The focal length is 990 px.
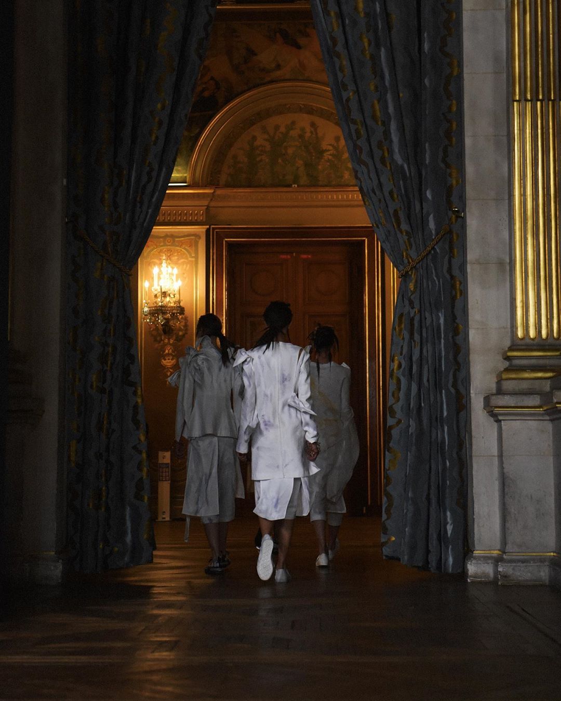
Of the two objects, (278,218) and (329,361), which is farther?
(278,218)

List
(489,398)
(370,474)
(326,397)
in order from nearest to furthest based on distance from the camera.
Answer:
(489,398) → (326,397) → (370,474)

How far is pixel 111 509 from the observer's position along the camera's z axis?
19.0 ft

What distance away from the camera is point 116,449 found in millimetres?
5844

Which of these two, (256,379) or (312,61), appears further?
(312,61)

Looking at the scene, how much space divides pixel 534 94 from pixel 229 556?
12.1ft

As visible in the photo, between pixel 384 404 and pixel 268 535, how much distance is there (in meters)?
5.36

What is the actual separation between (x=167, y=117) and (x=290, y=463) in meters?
2.23

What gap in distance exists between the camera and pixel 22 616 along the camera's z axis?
433cm

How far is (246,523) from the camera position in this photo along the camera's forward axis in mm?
10102

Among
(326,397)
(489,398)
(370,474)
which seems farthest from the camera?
(370,474)

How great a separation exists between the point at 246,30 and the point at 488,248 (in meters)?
6.54

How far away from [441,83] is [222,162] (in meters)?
5.52

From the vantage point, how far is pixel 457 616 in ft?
14.1

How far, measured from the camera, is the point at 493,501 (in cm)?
548

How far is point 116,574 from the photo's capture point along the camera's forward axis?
596 centimetres

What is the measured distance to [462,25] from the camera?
5.77 meters

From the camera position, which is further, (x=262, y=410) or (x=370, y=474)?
(x=370, y=474)

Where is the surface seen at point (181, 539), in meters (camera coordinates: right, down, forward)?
(-0.83, 1.57, 8.27)

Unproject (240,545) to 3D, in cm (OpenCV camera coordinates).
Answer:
(-32, 154, 782)

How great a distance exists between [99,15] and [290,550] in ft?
12.9

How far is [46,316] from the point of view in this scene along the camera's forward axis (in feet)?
18.7

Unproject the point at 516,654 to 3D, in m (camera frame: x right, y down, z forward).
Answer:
(0.83, 1.07, 3.50)
